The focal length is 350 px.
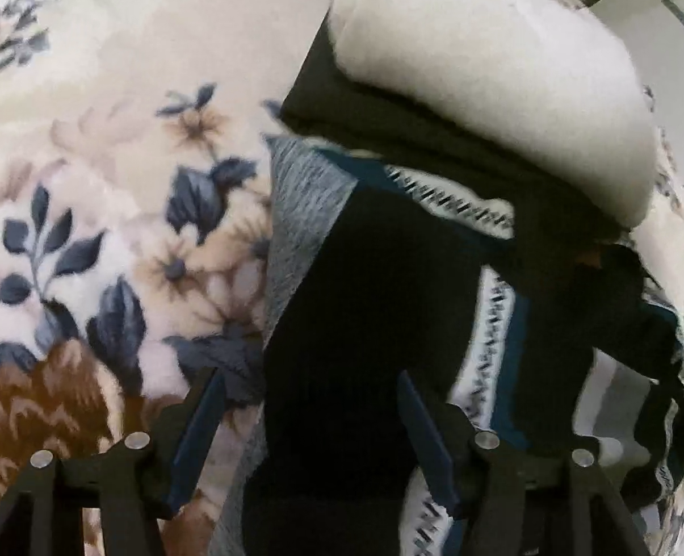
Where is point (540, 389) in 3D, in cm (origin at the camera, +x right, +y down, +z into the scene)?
(10.6, 5.8, 15.6)

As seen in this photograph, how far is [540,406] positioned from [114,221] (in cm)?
23.1

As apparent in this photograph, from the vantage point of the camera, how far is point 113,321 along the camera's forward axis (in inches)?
4.98

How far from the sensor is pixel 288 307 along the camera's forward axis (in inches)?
5.09

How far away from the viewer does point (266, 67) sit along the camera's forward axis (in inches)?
7.25

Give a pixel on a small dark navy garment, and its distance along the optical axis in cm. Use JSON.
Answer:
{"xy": [364, 304], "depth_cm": 13.3}

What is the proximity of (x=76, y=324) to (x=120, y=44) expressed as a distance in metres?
0.181

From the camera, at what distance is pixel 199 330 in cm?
14.0

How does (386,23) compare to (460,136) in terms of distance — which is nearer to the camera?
(386,23)

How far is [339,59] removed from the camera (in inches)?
5.51

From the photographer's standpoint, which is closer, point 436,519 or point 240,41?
point 436,519

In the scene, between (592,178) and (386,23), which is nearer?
(386,23)

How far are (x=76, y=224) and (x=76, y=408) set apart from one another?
8.6 centimetres

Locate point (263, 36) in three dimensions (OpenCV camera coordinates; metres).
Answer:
(-0.049, -0.164, 0.190)

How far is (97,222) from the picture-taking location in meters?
0.133

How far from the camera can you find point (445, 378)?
5.24 inches

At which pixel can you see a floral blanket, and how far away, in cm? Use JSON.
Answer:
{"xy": [51, 150], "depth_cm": 12.8}

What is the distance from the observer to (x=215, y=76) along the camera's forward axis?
0.171 m

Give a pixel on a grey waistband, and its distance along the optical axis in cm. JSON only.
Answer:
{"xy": [307, 190], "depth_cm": 14.1}

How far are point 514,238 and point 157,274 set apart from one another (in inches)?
7.47
